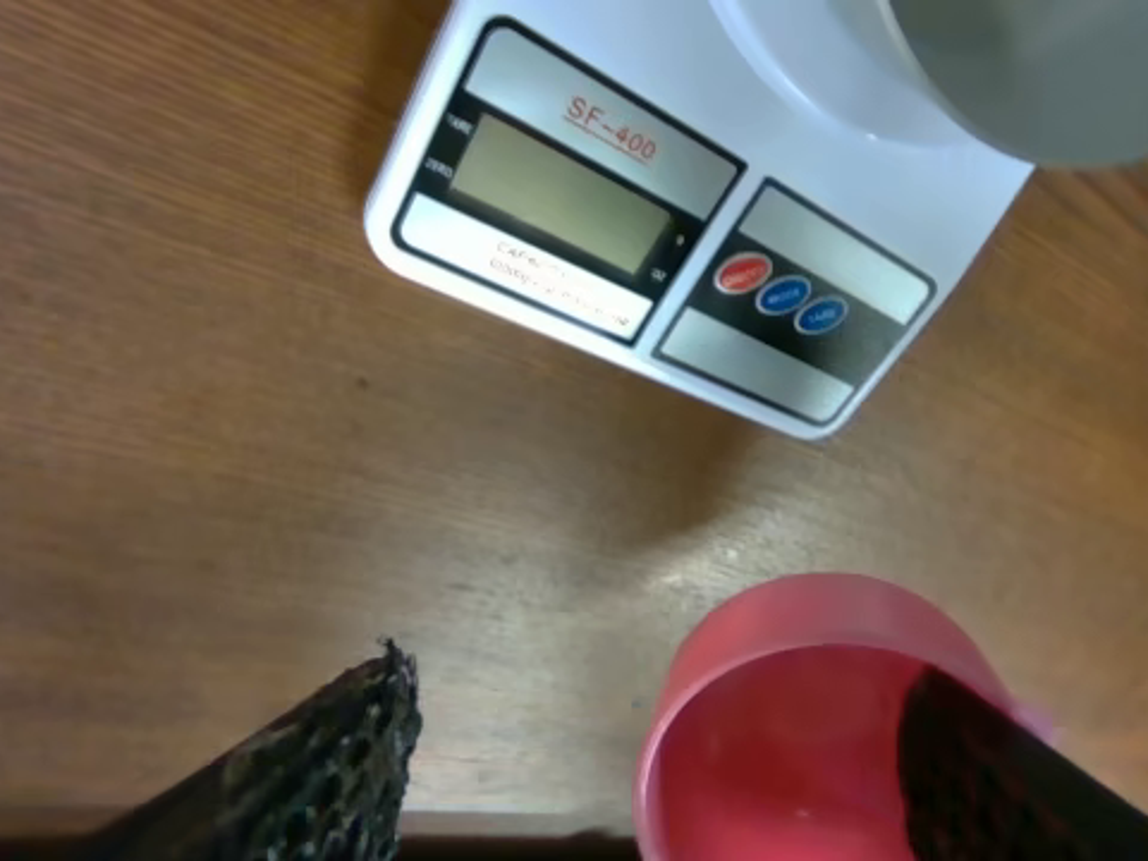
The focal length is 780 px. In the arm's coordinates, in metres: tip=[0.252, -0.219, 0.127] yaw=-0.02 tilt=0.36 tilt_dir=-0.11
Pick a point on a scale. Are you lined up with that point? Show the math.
Scale: pixel (682, 180)
Spot straight below the gripper: (486, 331)
Offset right in the image: about 0.047 m
Offset up in the image: about 0.041 m
Image right, in the arm's axes = (cos(yaw), sin(yaw)) = (cos(-0.02), sin(-0.02)) = (1.000, -0.020)
Image up, in the arm's axes = (-sin(yaw), cos(yaw)) = (0.020, 1.000)
Move = offset right * image right + offset up * image up = 0.047 * (1.000, -0.020) + 0.041 * (0.020, 1.000) = (0.048, 0.040) m
New position = tip + move = (0.252, -0.219) + (0.048, 0.040) = (0.300, -0.179) m
Distance to move = sqrt(0.048^2 + 0.040^2) = 0.062 m
Lined up (within 0.02 m)? 0.062 >= 0.02, so no
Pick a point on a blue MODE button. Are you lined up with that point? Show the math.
Blue MODE button: pixel (821, 314)
Spot straight below the gripper: (486, 331)
Offset right in the image: about 0.091 m
Offset up in the image: about 0.001 m
Image right, in the arm's axes = (cos(yaw), sin(yaw)) = (cos(-0.02), sin(-0.02)) = (1.000, -0.020)
Image up, in the arm's axes = (-sin(yaw), cos(yaw)) = (0.020, 1.000)
Move = offset right * image right + offset up * image up = 0.091 * (1.000, -0.020) + 0.001 * (0.020, 1.000) = (0.091, -0.001) m
New position = tip + move = (0.252, -0.219) + (0.091, -0.001) = (0.343, -0.220) m
Distance to move = sqrt(0.091^2 + (-0.001)^2) = 0.091 m
Lined up (within 0.02 m)? 0.091 >= 0.02, so no
